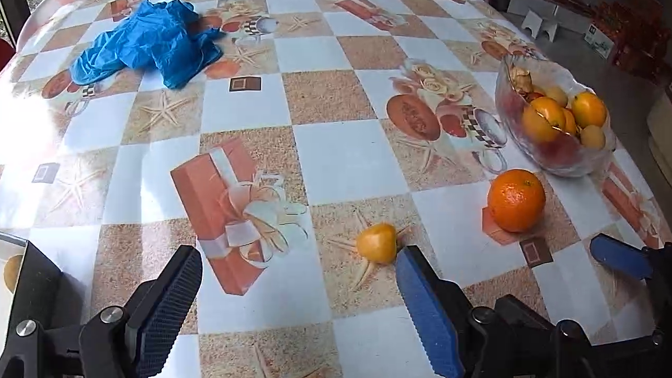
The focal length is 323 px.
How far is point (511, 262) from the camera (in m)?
0.16
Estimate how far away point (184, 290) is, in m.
0.10
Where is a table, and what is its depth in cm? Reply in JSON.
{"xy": [339, 142], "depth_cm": 21.4}
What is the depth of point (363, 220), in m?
0.18
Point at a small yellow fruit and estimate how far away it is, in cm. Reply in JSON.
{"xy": [377, 242], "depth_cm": 15.1}
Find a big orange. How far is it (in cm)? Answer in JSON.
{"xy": [516, 200], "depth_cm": 15.6}
